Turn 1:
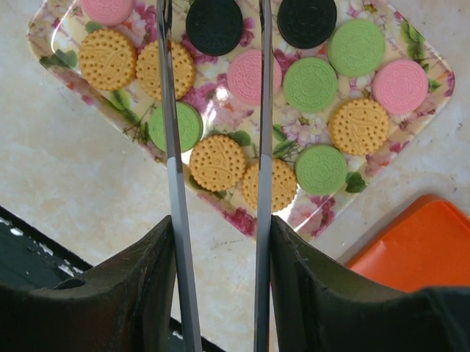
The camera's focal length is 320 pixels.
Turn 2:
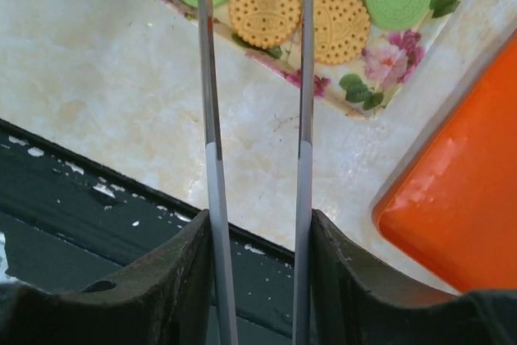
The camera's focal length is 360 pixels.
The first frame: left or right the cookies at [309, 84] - Right
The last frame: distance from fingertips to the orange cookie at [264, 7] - 15.2 centimetres
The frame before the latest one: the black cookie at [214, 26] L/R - Left
